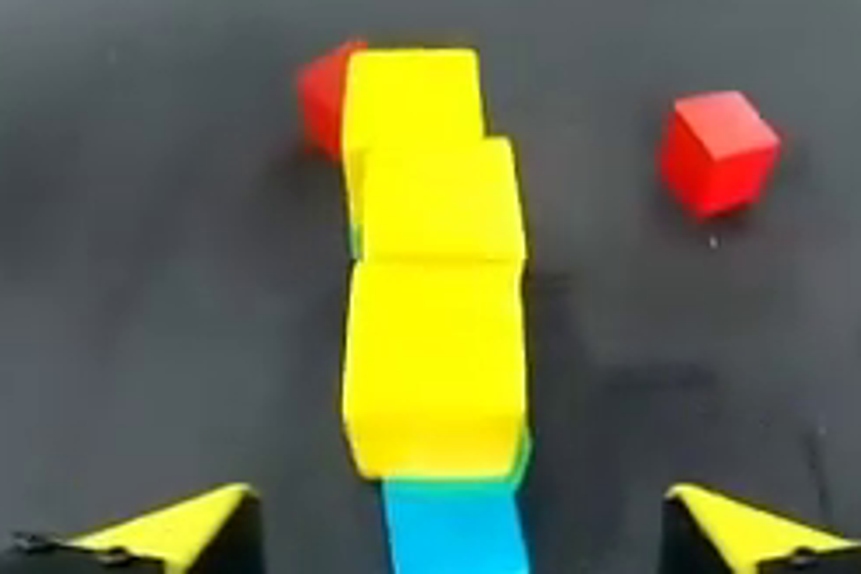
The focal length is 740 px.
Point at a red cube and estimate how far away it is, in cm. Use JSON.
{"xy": [719, 152], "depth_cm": 24.2}
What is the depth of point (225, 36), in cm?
31.4
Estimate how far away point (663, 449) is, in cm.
20.5
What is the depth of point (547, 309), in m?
0.234
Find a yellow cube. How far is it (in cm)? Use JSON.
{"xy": [439, 337], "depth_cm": 12.9}
